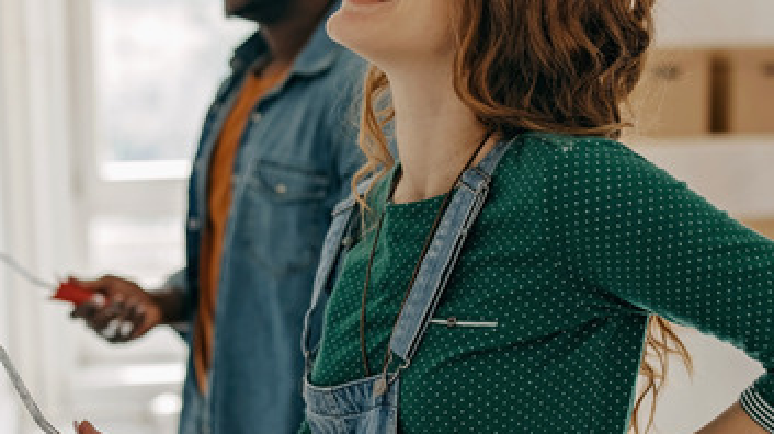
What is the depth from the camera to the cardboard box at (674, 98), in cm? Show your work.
Edges: (671, 48), (671, 138)
True span across the view ≈ 21.9 cm
Apparent span = 138 - 48 = 90 px
Focal length ≈ 1360 px
Distance from the camera = focal length · true span / apparent span = 1360 · 21.9 / 90 = 330.9 cm
